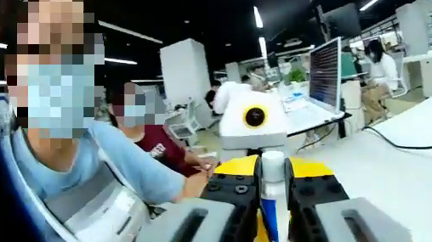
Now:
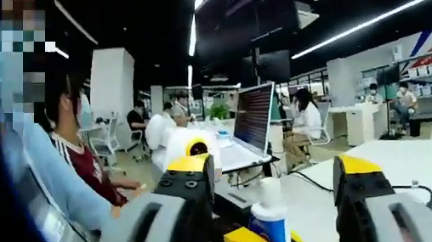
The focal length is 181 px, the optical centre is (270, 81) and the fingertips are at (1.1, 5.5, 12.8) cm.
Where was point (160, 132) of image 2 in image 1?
[224, 107]
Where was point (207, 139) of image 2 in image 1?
[268, 106]
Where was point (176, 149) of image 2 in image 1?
[232, 121]
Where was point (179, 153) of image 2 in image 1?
[235, 125]
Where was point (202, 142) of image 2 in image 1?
[260, 108]
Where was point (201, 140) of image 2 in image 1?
[258, 107]
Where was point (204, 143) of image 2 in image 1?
[262, 110]
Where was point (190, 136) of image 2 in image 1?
[247, 106]
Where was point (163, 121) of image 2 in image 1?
[225, 97]
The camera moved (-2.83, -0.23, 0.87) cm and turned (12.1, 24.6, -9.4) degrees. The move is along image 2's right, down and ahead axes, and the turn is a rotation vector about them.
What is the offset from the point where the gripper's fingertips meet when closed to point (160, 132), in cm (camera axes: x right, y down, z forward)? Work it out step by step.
Match in image 1: (224, 107)
Lens distortion: too large to triangulate
Depth by eye: about 15.8 cm
Right of the camera: about -11.6 cm
Down from the camera: about 5.3 cm
Offset = (right, down, depth) - fingertips = (-11.6, 5.3, 15.8) - (1.1, 5.5, 12.8) = (-12.7, -0.2, 3.0) cm
Between the fingers? no
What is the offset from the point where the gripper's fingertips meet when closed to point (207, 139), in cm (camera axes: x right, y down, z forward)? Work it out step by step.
Match in image 1: (268, 106)
Lens distortion: too large to triangulate
Depth by eye: about 17.9 cm
Right of the camera: about -6.9 cm
Down from the camera: about 6.3 cm
Offset = (right, down, depth) - fingertips = (-6.9, 6.3, 17.9) - (1.1, 5.5, 12.8) = (-8.0, 0.8, 5.1) cm
Between the fingers? no
